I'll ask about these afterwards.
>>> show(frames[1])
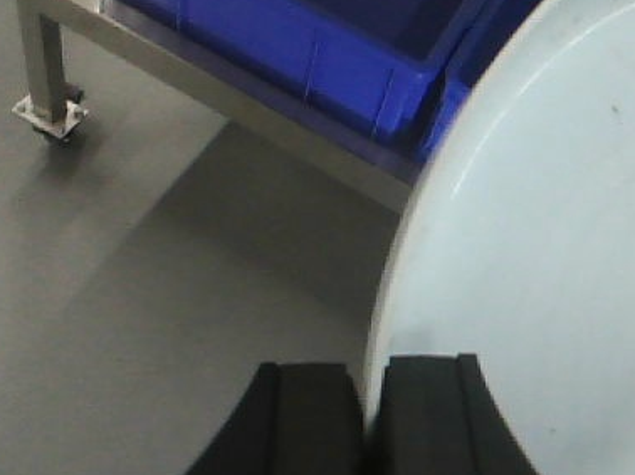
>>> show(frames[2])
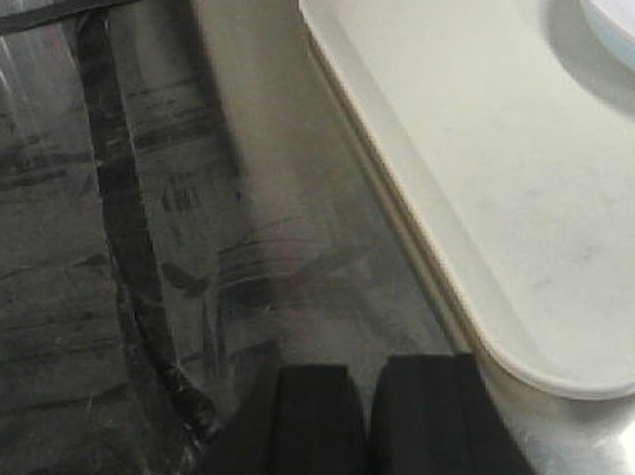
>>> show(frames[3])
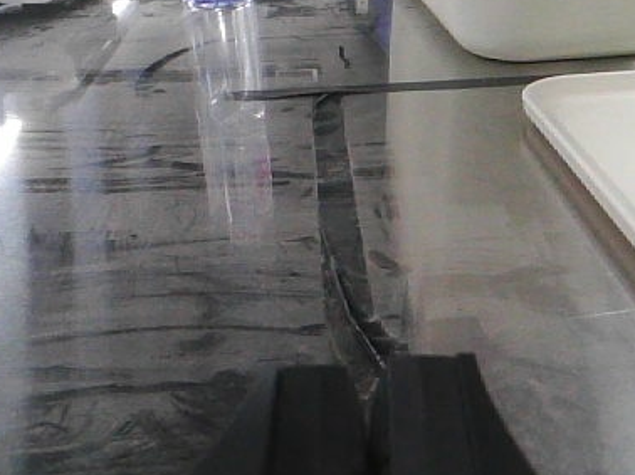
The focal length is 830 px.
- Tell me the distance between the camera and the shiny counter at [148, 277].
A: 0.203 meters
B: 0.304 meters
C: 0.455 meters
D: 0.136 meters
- B
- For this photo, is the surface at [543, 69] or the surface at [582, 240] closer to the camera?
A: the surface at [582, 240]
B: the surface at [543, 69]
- A
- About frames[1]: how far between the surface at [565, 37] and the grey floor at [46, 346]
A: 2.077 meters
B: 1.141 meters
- B
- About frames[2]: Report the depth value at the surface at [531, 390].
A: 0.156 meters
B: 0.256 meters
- B
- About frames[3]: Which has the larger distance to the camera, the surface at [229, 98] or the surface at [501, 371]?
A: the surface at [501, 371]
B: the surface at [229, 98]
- B
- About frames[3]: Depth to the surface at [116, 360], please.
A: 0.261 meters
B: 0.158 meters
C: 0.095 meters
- A
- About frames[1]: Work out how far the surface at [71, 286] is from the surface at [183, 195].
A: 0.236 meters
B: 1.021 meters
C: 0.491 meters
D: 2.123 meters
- A
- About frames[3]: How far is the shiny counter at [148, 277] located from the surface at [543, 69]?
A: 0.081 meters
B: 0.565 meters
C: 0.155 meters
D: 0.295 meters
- D
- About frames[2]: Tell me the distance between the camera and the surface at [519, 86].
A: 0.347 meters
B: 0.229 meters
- A
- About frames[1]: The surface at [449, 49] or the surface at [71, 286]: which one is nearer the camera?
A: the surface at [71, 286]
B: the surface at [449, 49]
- B
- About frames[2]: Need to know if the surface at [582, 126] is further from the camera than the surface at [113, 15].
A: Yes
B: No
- B
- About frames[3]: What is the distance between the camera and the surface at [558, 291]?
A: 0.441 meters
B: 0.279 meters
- B
